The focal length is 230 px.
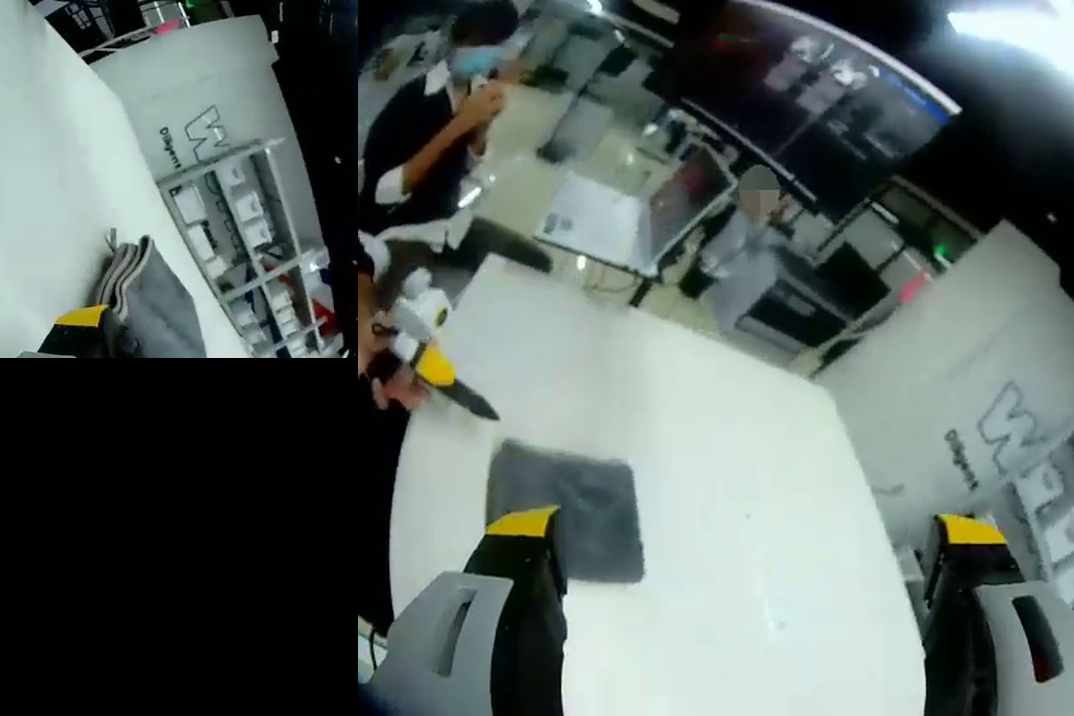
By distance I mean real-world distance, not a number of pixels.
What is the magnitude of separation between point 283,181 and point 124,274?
317.1 centimetres

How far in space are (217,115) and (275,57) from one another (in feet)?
3.646

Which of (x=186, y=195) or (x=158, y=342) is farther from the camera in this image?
(x=186, y=195)

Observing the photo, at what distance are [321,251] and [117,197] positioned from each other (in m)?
3.047

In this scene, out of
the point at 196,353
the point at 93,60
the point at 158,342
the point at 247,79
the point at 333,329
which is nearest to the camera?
the point at 158,342

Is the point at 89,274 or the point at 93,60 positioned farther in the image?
the point at 93,60

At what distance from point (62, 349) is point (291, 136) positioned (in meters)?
3.344

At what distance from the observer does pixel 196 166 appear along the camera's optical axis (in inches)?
112.95

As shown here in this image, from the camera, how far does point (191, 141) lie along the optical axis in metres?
2.815

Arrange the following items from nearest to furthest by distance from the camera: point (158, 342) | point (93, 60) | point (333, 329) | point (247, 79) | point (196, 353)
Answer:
point (158, 342) < point (196, 353) < point (93, 60) < point (247, 79) < point (333, 329)

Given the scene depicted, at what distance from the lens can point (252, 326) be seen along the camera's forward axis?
2822 millimetres

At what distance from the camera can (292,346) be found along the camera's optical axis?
9.250 feet

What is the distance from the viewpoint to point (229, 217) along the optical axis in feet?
9.786

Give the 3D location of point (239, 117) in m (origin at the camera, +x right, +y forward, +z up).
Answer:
(0.732, 2.826, 0.792)

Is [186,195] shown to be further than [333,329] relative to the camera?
No

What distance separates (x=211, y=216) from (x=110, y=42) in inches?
98.69

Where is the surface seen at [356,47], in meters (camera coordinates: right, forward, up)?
(1.544, 1.473, 1.355)

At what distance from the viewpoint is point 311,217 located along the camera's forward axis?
3.142 metres

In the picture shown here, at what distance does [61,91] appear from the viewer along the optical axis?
1.090 ft

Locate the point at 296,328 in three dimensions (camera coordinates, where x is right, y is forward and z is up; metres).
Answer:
(1.752, 2.784, -2.394)

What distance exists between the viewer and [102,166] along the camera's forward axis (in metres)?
0.423

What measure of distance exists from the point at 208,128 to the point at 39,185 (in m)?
2.729

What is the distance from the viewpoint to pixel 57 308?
0.444 feet
